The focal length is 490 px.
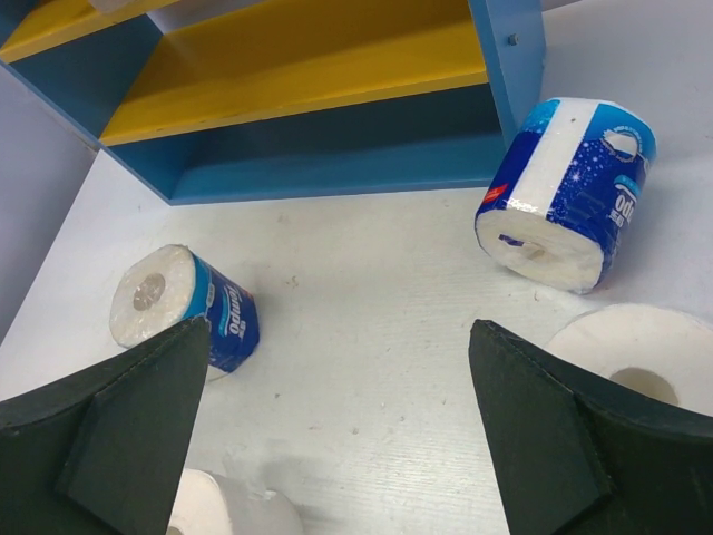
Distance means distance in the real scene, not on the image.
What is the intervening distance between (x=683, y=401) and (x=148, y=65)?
0.700 meters

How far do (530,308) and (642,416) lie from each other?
1.152 feet

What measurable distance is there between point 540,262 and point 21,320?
29.96 inches

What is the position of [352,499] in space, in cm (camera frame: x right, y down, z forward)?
(-0.3, 18.9, 39.2)

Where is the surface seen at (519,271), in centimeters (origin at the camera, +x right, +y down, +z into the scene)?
(13.9, 0.3, 41.5)

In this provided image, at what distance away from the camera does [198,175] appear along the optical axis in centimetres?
71.0

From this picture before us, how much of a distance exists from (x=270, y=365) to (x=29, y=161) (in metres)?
0.670

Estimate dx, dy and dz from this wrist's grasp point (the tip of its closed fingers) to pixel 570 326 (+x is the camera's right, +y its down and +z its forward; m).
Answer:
(0.133, 0.017, 0.139)

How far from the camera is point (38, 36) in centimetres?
46.3

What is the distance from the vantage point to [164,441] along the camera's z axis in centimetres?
11.2

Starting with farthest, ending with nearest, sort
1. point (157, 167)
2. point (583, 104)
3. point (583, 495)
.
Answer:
1. point (157, 167)
2. point (583, 104)
3. point (583, 495)

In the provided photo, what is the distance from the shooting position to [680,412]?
0.079 metres

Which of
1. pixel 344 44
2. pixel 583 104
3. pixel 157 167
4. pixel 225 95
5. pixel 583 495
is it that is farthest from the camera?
pixel 157 167

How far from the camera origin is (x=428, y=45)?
16.31 inches

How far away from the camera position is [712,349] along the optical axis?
0.825 ft

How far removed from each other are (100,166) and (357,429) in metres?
0.740

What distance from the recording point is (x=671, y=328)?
0.866 feet

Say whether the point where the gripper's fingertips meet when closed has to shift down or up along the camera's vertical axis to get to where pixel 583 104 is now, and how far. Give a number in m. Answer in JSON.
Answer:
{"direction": "up", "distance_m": 0.139}

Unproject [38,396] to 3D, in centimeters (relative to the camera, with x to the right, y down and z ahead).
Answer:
(-5.6, 2.3, 8.3)

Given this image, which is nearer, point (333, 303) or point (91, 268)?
point (333, 303)

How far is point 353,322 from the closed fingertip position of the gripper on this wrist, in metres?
0.331

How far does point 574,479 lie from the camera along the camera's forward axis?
3.24 inches

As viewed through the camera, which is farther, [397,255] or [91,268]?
[91,268]

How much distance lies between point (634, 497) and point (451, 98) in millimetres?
556

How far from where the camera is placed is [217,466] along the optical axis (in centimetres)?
46.0

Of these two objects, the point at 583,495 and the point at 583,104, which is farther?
the point at 583,104

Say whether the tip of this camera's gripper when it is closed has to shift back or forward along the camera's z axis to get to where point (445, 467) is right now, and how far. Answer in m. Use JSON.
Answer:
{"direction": "forward", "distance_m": 0.226}
